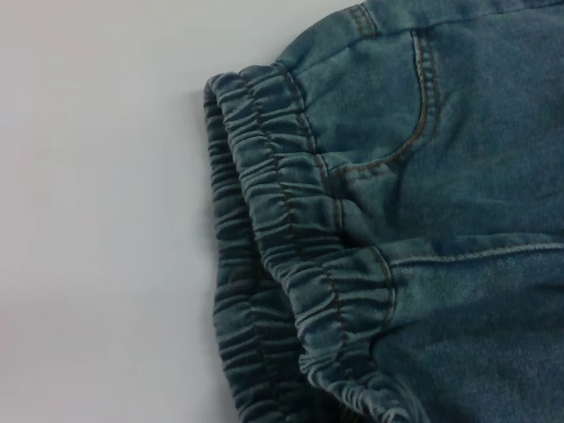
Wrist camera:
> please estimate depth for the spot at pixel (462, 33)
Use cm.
Approximately 39.8 cm.
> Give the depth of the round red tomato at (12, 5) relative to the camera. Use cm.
I can't see the round red tomato here.
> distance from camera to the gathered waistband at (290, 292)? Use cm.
Approximately 29.1 cm.
